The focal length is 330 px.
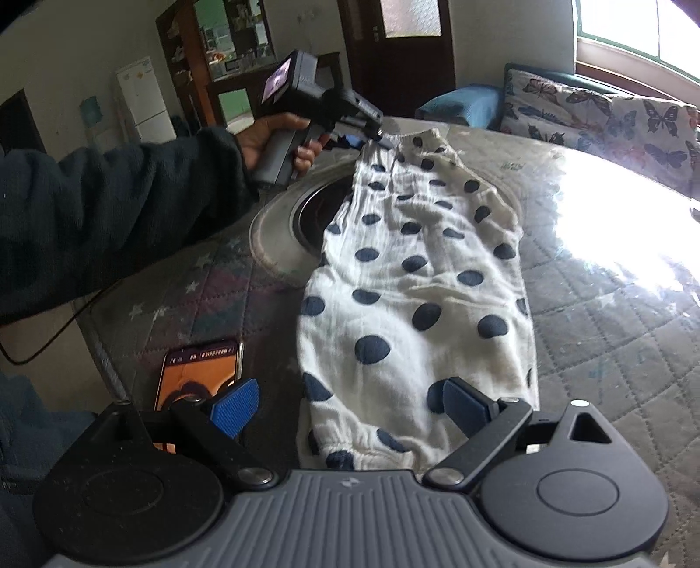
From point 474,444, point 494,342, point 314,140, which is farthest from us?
point 314,140

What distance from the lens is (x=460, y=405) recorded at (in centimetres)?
10.6

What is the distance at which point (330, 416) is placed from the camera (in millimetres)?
146

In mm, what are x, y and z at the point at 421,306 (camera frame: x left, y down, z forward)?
(-45, 2, 207)

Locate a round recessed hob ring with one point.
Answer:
(298,219)

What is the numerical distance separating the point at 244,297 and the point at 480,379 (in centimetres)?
19.8

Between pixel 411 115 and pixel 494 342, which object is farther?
pixel 411 115

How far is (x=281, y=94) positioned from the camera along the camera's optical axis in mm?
262

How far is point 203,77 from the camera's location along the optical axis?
3019 mm

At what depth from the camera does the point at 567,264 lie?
246mm

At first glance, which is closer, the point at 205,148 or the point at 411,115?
the point at 205,148

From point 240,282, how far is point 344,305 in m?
0.12

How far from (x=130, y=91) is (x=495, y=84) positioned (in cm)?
363.4

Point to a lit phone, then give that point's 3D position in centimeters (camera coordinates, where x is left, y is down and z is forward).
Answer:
(199, 372), at (10.4, 4.7, 20.3)

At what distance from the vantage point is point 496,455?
0.06m

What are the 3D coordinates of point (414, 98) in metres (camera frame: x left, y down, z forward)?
(-0.479, -1.529, 2.040)

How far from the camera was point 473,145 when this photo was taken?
45.2cm

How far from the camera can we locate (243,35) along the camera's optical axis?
2.39 m

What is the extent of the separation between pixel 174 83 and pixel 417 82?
10.240 feet

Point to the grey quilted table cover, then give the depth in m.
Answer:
[613,332], 0.192 m
